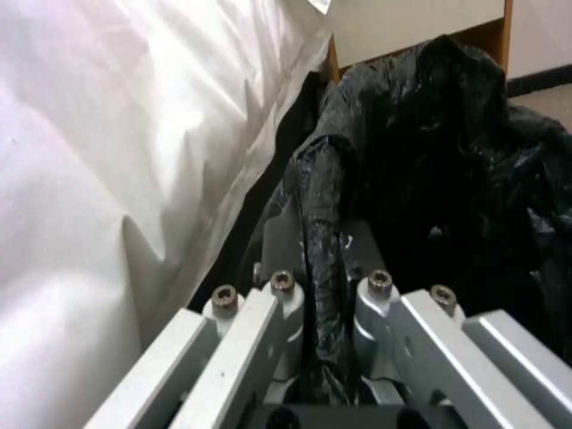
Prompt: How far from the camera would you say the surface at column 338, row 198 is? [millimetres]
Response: 128

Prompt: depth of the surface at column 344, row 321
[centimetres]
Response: 10.7

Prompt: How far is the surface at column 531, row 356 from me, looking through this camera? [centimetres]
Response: 7.1

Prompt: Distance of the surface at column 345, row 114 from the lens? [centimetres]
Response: 14.3

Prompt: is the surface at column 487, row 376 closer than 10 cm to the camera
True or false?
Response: True

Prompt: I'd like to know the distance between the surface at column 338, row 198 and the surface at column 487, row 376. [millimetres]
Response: 73

